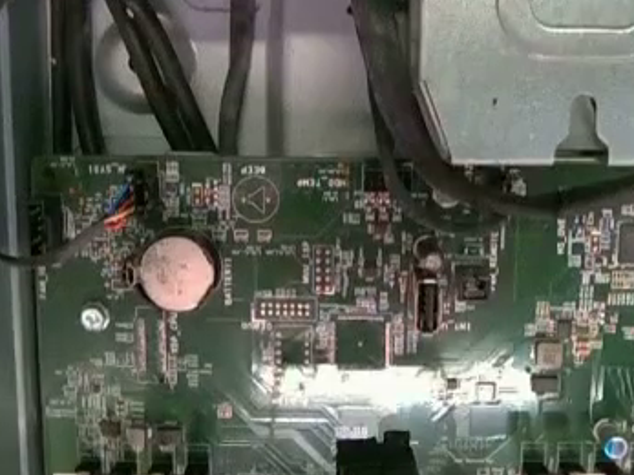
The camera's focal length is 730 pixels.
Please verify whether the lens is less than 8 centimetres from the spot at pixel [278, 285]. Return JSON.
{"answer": false}
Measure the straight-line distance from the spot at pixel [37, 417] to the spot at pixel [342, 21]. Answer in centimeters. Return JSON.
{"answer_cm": 13.9}
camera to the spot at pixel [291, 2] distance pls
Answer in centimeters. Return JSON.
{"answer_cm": 19.5}
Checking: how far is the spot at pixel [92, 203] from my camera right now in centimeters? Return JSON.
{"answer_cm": 19.5}
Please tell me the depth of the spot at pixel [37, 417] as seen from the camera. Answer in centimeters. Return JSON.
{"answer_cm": 20.8}
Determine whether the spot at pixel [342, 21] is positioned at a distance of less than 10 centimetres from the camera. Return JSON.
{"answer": false}
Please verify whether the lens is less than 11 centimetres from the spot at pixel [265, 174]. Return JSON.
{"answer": false}
